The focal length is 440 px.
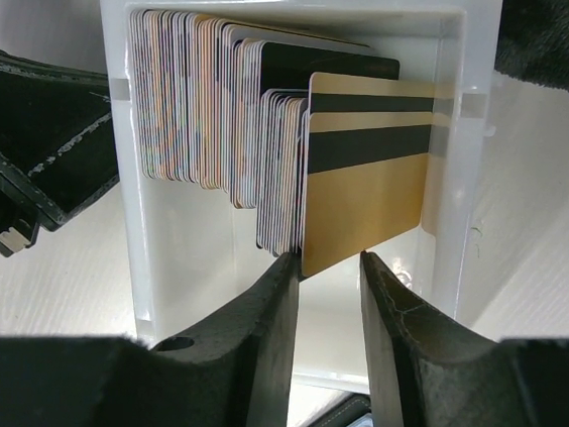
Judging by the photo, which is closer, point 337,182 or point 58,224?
point 337,182

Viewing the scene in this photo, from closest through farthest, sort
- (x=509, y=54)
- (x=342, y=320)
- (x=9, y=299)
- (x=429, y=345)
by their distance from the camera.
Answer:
1. (x=429, y=345)
2. (x=509, y=54)
3. (x=342, y=320)
4. (x=9, y=299)

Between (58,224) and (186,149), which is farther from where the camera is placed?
(58,224)

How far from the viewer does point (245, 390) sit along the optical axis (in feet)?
0.204

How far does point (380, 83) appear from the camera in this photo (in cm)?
14.9

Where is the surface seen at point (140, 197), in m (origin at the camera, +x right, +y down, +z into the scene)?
(-0.050, -0.006, 0.160)

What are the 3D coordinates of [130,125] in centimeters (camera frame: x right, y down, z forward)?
(-5.1, -3.0, 15.4)

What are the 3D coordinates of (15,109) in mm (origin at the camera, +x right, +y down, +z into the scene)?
(-103, -40, 179)

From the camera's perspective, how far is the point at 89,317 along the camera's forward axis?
0.287m

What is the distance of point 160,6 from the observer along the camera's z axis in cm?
13.9

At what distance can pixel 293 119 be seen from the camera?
0.443 ft

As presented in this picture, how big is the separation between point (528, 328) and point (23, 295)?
302mm

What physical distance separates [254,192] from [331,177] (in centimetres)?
2.6

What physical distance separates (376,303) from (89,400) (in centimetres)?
7.2

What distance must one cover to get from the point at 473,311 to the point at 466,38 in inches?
5.96

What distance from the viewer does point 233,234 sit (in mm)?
238

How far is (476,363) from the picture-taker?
38mm

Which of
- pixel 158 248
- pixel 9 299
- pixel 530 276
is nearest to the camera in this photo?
pixel 158 248

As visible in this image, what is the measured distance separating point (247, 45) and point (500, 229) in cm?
14.9

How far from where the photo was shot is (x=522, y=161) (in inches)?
7.57

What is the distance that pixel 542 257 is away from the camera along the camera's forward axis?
203 mm

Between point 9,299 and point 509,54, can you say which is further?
point 9,299
